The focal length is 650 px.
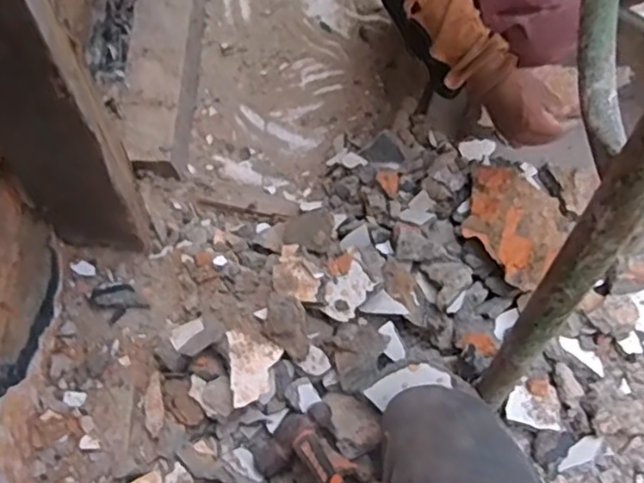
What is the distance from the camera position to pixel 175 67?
3.609 ft

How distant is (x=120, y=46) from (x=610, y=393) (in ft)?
3.08

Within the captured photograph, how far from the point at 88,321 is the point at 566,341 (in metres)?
0.67

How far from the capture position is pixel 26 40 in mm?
627

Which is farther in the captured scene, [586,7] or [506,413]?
[506,413]

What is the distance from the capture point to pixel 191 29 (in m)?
1.16

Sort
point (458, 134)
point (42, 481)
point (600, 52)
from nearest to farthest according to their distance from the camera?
point (600, 52) → point (42, 481) → point (458, 134)

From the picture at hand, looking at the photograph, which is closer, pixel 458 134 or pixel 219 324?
pixel 219 324

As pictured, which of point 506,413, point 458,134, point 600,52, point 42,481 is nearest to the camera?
point 600,52

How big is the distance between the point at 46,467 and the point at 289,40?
832 mm

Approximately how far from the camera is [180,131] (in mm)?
1063

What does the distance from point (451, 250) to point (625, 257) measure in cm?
24.9

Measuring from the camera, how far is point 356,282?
869 mm

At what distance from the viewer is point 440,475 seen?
625 millimetres

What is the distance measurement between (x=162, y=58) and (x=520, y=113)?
0.58m

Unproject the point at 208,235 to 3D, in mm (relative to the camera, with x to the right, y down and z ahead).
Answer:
(-168, -2, 972)

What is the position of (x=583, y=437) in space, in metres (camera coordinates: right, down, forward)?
(0.346, 0.264, 0.839)

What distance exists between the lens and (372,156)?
103.9 cm

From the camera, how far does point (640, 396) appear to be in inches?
34.03

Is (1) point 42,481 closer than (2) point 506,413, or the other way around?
(1) point 42,481

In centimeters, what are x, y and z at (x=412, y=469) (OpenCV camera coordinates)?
(9.4, 23.9, 64.7)

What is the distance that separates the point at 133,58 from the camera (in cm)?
112.1

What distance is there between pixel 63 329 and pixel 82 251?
11.5 cm
